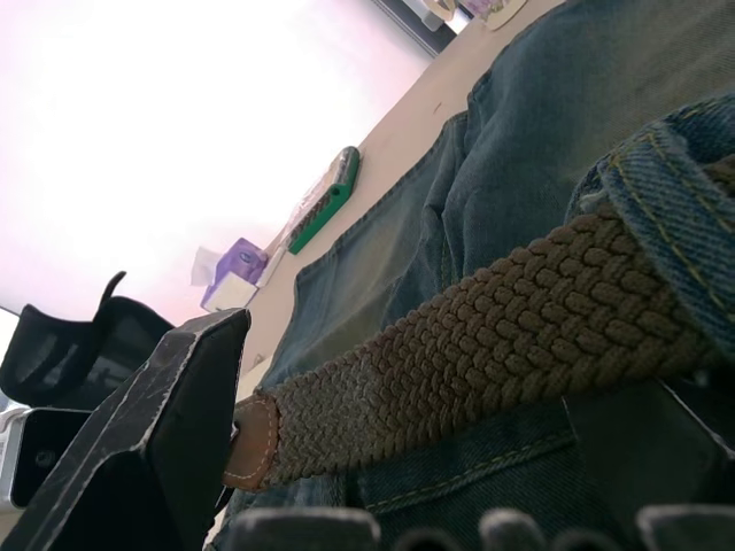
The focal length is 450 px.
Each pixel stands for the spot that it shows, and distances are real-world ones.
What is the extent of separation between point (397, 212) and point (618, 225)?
31.0 centimetres

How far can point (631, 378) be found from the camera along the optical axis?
66 millimetres

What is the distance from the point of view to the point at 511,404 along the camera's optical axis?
0.262 ft

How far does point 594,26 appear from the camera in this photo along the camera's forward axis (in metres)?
0.25

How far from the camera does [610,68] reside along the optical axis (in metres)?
0.22

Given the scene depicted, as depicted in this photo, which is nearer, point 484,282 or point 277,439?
point 484,282

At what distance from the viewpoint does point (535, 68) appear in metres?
0.27

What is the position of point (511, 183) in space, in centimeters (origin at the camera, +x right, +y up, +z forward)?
(7.0, 4.4, 22.3)

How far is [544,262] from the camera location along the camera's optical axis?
0.08 meters

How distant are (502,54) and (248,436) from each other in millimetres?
312

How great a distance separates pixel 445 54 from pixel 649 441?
0.58 m

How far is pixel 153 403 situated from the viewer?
6.4 centimetres

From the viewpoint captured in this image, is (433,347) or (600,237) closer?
(600,237)

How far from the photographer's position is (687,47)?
0.618 feet

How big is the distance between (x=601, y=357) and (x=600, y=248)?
0.058ft

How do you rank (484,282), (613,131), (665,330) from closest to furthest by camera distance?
1. (665,330)
2. (484,282)
3. (613,131)

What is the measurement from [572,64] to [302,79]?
67.7 centimetres

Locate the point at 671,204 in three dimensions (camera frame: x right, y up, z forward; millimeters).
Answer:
(44, 10, 65)

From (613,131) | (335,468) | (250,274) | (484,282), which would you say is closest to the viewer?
(484,282)

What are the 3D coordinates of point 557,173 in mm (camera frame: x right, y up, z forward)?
(87, 45, 209)

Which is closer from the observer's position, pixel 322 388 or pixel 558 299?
pixel 558 299

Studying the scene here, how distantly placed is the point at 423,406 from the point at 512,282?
0.03 metres

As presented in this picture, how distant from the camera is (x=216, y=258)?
800mm
